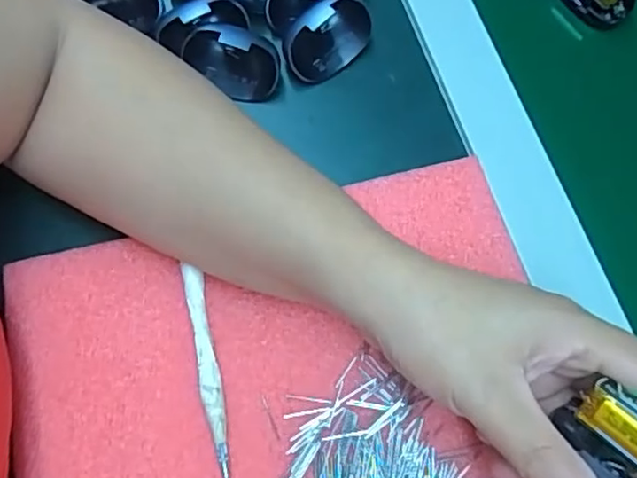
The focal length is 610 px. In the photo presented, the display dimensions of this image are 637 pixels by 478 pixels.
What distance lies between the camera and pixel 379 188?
0.34 metres

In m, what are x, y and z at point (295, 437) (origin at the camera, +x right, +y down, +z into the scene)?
(-0.012, 0.091, 0.304)

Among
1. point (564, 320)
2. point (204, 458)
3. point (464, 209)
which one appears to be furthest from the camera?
point (464, 209)

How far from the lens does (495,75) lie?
1.230ft

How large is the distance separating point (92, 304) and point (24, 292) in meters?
0.04

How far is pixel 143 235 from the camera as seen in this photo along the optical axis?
0.995 ft

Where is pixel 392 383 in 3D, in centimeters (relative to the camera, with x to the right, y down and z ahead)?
(3.4, 6.7, 31.2)

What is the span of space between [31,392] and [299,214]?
6.23 inches

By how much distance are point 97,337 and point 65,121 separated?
110 mm

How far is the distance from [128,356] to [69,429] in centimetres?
4.1

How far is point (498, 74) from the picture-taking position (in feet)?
1.23

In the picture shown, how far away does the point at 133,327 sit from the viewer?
31.5cm

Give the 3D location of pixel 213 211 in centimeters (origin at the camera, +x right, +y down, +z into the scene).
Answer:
(-4.9, -1.4, 27.8)

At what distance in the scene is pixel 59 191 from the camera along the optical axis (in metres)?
0.31

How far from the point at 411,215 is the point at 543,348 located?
0.11 metres

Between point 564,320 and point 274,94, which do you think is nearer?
point 564,320

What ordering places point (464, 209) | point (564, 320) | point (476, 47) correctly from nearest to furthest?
point (564, 320), point (464, 209), point (476, 47)

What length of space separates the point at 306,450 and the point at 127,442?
84mm

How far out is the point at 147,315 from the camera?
0.32 m

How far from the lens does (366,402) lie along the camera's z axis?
308 mm

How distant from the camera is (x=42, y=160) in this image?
0.962 feet

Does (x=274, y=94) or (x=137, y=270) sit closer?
(x=137, y=270)

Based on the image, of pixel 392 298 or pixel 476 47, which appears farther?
pixel 476 47
